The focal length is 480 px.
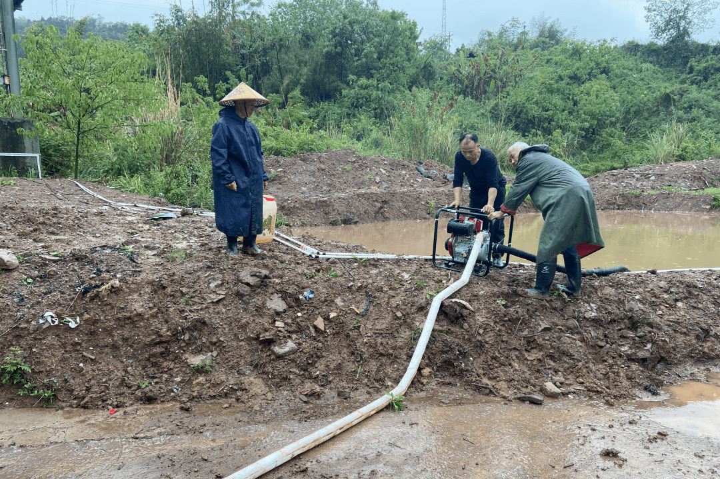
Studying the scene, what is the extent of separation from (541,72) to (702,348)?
798 inches

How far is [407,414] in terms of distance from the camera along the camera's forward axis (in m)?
3.35

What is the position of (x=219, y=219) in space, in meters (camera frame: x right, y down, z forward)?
(-1.34, -0.19, 4.55)

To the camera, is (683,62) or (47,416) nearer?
(47,416)

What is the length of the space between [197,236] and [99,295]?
1.60 metres

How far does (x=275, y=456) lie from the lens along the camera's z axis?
2.61m

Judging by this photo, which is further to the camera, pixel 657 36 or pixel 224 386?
pixel 657 36

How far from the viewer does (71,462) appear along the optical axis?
9.06 ft

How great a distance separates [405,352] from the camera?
3.93m

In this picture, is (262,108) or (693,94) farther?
(693,94)

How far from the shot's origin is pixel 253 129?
4719 millimetres

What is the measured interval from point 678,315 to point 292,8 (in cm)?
2333

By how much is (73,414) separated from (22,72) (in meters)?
11.2

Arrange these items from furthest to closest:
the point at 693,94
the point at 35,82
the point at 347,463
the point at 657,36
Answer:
the point at 657,36
the point at 693,94
the point at 35,82
the point at 347,463

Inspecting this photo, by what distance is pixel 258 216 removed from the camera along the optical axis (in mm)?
4727

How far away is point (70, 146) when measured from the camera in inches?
362

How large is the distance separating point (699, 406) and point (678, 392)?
0.24 m

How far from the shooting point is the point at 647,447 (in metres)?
2.98

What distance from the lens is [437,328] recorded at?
4.08 metres

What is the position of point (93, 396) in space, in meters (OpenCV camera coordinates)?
(-1.91, 1.12, 3.43)

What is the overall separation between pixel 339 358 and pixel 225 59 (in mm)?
20886

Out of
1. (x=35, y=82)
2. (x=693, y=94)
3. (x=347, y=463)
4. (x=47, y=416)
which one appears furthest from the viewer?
(x=693, y=94)

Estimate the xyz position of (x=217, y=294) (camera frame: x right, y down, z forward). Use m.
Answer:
(-1.25, 0.48, 4.20)
